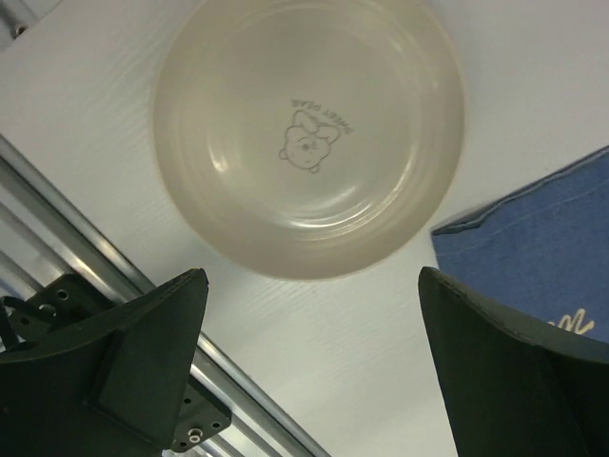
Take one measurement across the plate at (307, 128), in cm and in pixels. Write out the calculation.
Actual size ≈ 20.7 cm
Edges: (154, 139), (461, 139)
Size in the image = 461 − 154 = 307 px
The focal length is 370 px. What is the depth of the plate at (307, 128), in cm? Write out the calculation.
Distance = focal length × actual size ÷ size in the image = 370 × 20.7 ÷ 307 = 24.9 cm
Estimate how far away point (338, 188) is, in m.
0.270
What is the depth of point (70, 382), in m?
0.067
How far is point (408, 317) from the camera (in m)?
0.322
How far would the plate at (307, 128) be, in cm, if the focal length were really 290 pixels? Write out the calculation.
Distance = focal length × actual size ÷ size in the image = 290 × 20.7 ÷ 307 = 19.6 cm
